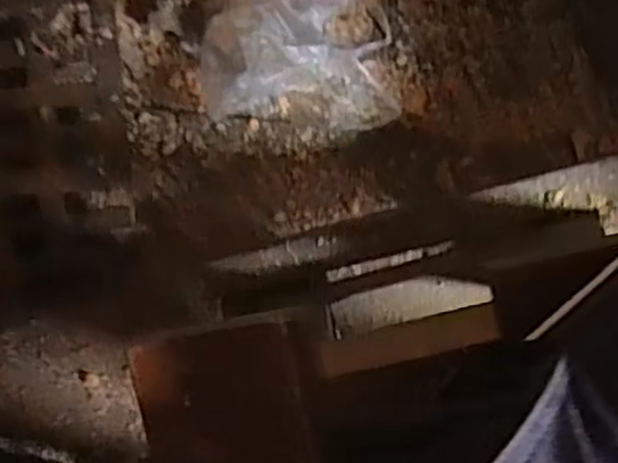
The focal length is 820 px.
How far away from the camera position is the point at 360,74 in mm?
883

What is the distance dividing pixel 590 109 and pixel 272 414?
0.59m

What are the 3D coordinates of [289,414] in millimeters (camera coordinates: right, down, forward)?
(-10, 96, 425)

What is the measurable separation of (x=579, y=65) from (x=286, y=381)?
1.946ft

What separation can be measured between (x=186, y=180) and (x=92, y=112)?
0.13 meters

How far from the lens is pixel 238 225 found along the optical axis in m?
0.93

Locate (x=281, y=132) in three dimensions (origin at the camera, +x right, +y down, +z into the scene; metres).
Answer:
(-0.030, -0.108, 0.890)

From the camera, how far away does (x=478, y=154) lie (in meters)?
0.91

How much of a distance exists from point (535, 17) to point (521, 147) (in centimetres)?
13.6

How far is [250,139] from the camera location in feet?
2.93

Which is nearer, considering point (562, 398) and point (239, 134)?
point (562, 398)

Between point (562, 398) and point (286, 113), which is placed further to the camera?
point (286, 113)

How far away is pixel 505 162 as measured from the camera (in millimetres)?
901

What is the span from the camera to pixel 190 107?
2.998ft

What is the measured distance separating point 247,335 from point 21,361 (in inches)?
23.36

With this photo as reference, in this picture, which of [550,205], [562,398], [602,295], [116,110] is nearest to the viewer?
[562,398]

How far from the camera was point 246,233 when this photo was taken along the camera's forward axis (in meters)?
0.93

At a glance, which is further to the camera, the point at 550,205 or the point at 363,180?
the point at 363,180

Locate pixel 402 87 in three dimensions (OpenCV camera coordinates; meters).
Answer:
(0.102, -0.158, 0.901)

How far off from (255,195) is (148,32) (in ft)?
0.71

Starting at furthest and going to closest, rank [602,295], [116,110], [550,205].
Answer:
[116,110] → [550,205] → [602,295]

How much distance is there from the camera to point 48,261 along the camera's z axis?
36.11 inches

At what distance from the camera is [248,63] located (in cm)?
83.9
